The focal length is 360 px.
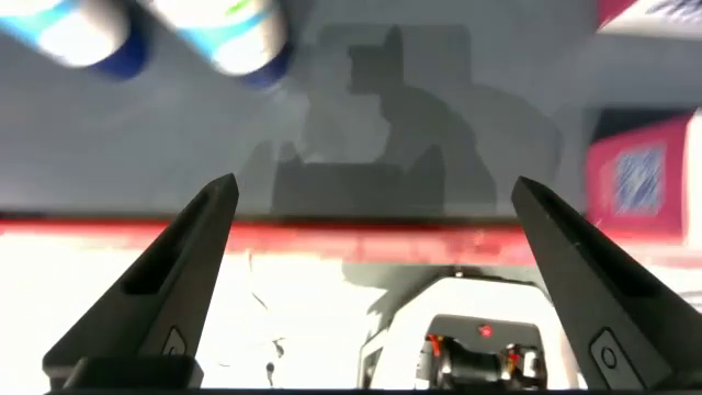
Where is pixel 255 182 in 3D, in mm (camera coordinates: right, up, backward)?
(-52, 11, -191)

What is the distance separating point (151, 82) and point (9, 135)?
0.282 feet

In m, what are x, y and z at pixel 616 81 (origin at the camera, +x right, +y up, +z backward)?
(0.136, 0.062, -0.183)

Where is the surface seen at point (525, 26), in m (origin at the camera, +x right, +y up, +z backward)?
(0.091, 0.093, -0.187)

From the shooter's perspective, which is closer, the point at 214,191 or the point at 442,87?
the point at 214,191

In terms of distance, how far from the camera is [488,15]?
18.9 cm

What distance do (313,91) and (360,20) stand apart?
0.151 feet

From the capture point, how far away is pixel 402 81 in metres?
0.189

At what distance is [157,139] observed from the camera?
0.195 metres

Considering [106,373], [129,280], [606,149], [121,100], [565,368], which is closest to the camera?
[106,373]

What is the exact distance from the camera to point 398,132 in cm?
18.8

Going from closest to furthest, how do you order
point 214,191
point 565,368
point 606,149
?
point 214,191 → point 606,149 → point 565,368

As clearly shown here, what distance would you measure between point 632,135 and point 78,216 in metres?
0.278

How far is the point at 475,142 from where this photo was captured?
18.6cm

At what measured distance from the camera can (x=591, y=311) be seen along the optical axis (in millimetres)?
85

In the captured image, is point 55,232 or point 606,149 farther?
point 55,232

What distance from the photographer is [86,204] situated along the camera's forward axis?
194mm

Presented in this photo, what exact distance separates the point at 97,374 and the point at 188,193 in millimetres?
143

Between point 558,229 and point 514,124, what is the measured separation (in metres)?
0.101

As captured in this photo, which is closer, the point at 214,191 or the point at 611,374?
the point at 611,374

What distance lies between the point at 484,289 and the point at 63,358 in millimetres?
917

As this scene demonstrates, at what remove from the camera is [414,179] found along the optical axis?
0.187 metres

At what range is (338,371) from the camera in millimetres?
1076
